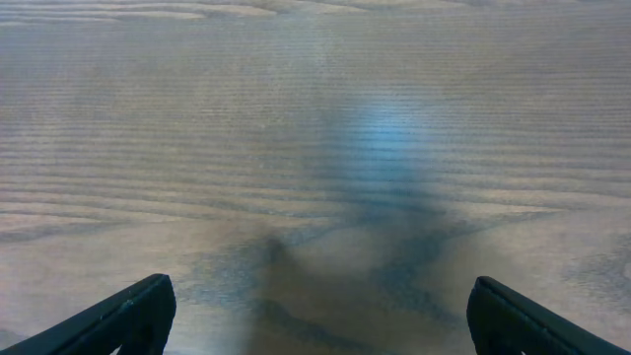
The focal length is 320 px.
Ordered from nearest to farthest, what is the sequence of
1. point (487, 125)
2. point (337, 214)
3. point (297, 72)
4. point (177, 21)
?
point (337, 214) < point (487, 125) < point (297, 72) < point (177, 21)

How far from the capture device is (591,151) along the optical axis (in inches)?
7.83

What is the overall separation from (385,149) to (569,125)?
4.83 inches

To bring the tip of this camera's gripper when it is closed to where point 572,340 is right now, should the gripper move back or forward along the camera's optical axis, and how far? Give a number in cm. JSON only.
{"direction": "back", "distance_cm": 3.6}

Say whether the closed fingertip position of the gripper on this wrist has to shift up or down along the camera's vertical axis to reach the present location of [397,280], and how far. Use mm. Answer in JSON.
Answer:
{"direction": "down", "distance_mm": 21}

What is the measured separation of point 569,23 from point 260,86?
246 mm

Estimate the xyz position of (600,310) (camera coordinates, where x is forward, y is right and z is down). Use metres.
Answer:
(0.160, 0.143, 0.067)

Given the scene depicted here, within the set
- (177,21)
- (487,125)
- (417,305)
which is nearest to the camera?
(417,305)

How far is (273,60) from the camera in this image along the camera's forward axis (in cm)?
24.3

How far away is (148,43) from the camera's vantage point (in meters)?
0.257

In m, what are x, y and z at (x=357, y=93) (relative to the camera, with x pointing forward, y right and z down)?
(0.226, 0.028, -0.060)

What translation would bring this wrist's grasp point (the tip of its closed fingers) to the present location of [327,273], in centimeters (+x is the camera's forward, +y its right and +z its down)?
(7.8, 0.6, 1.8)

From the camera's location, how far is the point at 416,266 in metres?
0.173

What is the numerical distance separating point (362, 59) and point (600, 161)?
0.550 feet

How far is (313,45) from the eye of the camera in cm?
24.8

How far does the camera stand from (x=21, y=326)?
16.7cm

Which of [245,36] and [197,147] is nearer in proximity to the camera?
[197,147]

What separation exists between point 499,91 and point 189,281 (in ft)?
0.767

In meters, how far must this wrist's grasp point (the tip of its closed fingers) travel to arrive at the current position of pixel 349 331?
0.080

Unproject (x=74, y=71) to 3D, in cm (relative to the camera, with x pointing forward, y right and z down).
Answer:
(24.7, -19.0, -8.3)

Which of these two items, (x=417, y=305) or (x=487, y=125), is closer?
(x=417, y=305)

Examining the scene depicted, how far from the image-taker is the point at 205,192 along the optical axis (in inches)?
7.75

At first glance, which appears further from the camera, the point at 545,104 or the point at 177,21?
the point at 177,21

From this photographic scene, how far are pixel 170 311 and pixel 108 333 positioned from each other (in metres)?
0.028

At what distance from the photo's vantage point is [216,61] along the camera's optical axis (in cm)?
24.5

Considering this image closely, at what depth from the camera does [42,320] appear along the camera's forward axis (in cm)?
16.8

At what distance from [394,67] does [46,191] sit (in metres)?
0.248
